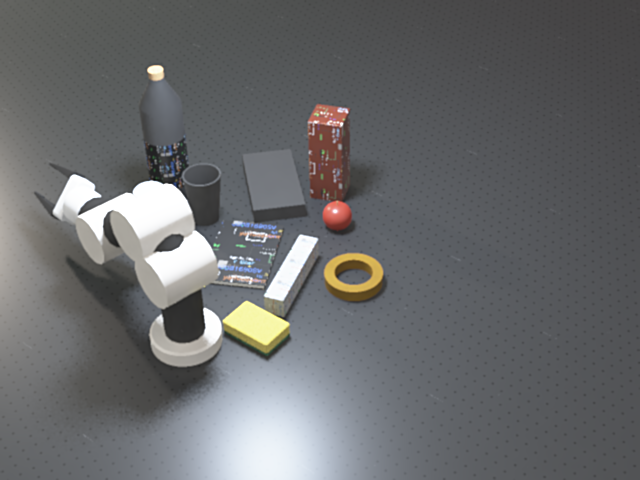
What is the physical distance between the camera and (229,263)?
2128mm

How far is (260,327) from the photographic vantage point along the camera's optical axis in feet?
6.42

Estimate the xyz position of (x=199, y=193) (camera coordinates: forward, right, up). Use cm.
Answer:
(217.2, -24.7, 9.5)

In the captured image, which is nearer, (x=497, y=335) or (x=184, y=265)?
(x=184, y=265)

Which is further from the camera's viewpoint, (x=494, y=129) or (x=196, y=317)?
(x=494, y=129)

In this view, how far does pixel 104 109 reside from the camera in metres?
2.60

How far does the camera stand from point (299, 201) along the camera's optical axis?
88.28 inches

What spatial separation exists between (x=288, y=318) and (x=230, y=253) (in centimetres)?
21.9

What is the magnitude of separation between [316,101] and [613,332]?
39.01 inches

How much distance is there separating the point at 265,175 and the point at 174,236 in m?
0.53

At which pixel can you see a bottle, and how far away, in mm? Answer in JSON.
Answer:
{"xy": [163, 132], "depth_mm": 2178}

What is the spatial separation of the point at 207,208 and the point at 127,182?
26.1 centimetres

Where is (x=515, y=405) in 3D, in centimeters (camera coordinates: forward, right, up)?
(183.7, 33.9, -28.7)

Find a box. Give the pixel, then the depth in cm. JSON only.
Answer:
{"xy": [329, 152], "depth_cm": 221.6}

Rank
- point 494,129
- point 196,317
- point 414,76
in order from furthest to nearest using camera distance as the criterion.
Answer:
point 414,76 > point 494,129 > point 196,317

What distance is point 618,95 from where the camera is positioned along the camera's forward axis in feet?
8.54

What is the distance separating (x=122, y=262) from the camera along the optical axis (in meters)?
2.15

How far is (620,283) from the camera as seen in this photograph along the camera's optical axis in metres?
2.07

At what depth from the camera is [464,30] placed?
2.87m
